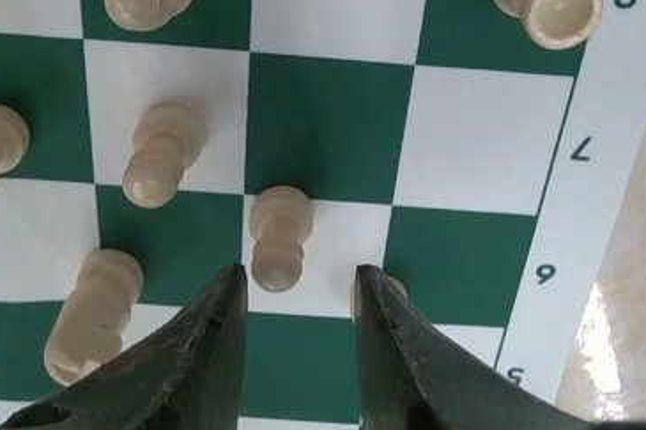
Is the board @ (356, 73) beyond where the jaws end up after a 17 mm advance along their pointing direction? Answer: Yes
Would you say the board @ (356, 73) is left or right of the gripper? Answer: right
